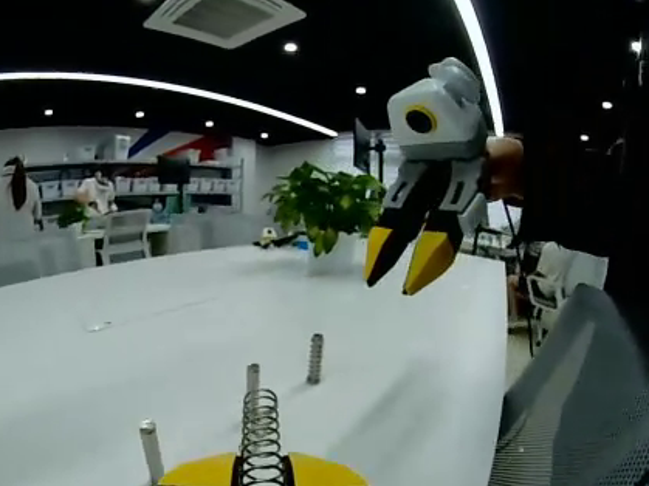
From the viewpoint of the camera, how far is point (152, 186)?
490.7 cm

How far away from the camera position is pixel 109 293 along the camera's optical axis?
25.62 inches

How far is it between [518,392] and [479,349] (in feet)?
0.530

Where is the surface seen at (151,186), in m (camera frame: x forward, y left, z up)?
(4.891, 2.826, 1.050)

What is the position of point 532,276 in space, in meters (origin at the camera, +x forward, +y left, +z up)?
(2.797, -2.093, -0.219)

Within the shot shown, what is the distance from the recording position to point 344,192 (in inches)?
36.52

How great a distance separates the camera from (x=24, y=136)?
348.8 centimetres

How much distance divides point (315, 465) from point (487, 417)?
301mm

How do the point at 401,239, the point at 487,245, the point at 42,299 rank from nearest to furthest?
the point at 401,239 < the point at 42,299 < the point at 487,245

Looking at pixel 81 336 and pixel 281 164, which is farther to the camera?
pixel 281 164

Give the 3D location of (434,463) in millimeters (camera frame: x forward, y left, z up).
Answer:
(223, -104, -180)

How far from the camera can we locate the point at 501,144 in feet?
0.929

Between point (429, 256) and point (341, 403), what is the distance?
19.2cm

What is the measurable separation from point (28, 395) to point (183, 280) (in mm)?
593

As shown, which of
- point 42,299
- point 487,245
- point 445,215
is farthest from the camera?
point 487,245

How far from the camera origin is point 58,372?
28.7 cm

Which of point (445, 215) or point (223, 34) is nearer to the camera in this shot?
point (445, 215)

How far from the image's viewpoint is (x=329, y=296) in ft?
2.441

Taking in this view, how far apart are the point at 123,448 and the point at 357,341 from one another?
0.367m

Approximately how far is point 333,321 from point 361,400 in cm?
25.6

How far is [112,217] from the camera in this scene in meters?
2.643

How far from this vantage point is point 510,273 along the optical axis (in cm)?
303.5

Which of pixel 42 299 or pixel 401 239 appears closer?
pixel 401 239
